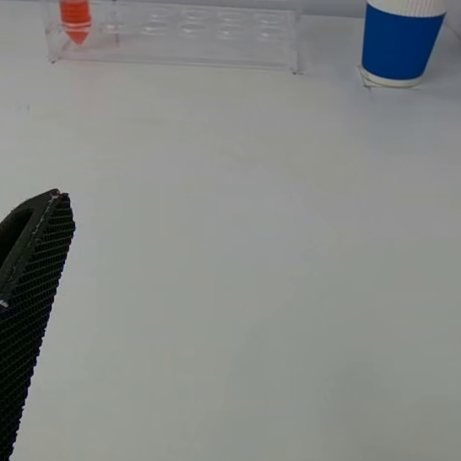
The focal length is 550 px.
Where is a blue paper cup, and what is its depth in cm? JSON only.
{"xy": [406, 12], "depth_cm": 45.6}
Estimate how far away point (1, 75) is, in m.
0.49
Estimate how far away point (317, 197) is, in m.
0.37
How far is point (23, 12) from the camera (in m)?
0.62
